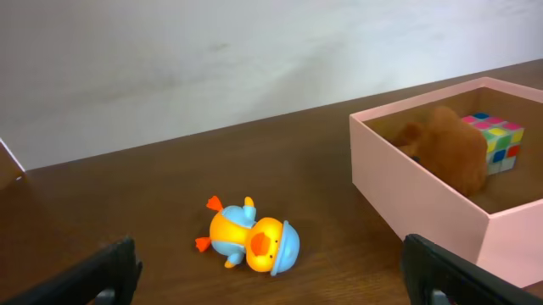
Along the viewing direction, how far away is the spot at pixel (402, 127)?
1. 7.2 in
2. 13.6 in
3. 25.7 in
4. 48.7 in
2

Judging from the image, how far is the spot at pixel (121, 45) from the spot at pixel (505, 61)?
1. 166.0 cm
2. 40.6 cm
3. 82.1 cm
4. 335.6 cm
3

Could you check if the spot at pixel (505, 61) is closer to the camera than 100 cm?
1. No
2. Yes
2

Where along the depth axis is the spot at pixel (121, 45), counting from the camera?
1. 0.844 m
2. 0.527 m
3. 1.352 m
2

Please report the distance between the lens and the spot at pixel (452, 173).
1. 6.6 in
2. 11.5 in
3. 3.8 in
2

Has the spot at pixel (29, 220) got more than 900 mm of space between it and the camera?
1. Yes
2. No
2

